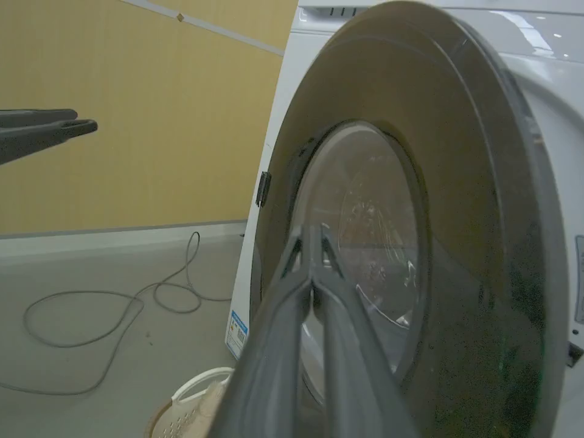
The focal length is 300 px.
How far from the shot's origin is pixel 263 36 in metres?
1.021

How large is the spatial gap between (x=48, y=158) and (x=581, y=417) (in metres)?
1.203

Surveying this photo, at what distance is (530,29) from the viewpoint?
0.830ft

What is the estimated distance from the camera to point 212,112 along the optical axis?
105.3 cm

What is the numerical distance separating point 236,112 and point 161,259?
1.975ft

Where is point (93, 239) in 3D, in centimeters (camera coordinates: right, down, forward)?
(-67.5, 7.1, 103.1)

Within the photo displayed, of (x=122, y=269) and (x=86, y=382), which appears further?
(x=122, y=269)

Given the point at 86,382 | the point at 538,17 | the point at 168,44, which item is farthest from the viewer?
the point at 168,44

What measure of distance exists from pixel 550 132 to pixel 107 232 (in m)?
1.185

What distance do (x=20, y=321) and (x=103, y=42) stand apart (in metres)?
0.744

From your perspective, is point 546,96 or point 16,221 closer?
point 546,96

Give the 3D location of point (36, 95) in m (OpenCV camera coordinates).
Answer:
(-0.665, -0.323, 0.775)

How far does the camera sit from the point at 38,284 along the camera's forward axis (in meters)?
0.856

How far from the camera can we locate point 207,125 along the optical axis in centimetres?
106.2

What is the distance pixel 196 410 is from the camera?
1.666ft

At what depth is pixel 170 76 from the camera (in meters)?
0.928

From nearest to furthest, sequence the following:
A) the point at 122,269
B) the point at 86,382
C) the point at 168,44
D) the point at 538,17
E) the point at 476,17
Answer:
the point at 538,17, the point at 476,17, the point at 86,382, the point at 168,44, the point at 122,269

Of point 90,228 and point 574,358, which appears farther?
point 90,228

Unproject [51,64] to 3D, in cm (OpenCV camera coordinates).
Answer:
(-61.8, -39.6, 76.2)

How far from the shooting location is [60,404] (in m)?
0.581

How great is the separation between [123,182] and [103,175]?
6.2 centimetres

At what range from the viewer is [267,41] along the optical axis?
1036mm

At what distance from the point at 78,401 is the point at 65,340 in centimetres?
18.0
